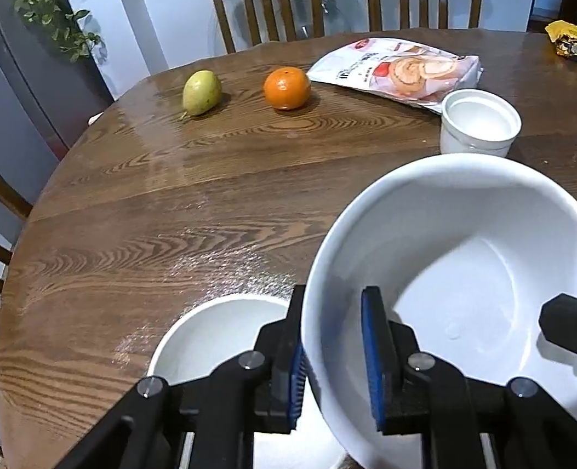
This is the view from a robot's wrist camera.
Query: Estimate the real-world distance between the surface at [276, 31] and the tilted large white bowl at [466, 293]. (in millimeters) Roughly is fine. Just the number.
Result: 1209
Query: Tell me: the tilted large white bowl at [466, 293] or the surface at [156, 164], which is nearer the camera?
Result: tilted large white bowl at [466, 293]
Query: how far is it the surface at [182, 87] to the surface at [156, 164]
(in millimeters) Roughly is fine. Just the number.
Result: 193
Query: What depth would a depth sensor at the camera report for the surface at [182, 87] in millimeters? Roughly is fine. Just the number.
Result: 526
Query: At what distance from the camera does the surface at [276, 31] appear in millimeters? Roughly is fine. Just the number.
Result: 1060
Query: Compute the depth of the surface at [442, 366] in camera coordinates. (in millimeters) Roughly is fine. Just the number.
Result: 73
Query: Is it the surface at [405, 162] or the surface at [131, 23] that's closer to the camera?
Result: surface at [405, 162]
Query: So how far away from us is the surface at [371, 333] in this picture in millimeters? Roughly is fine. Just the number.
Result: 91
